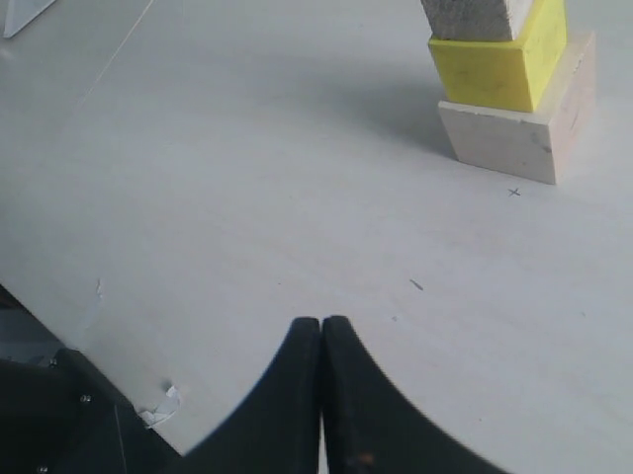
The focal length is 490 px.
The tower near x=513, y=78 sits 30 centimetres from the camera.
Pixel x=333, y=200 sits 47 centimetres from the camera.
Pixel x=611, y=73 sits 40 centimetres from the camera.
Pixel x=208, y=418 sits 43 centimetres from the camera.
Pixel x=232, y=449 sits 7 centimetres from the camera.
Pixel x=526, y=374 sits 33 centimetres from the camera.
